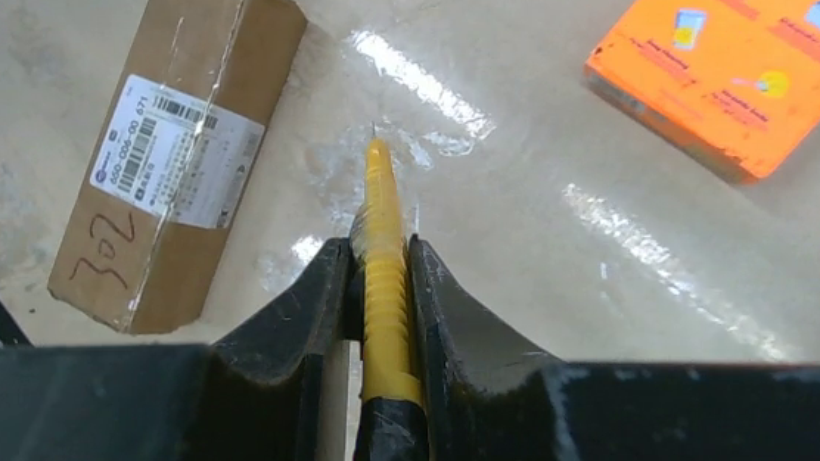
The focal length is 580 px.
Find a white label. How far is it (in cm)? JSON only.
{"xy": [174, 156], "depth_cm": 35.0}
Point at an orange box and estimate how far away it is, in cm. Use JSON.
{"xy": [724, 58], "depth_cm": 28.3}
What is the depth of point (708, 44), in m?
0.29
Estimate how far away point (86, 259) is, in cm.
36.2
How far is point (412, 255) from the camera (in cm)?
13.0
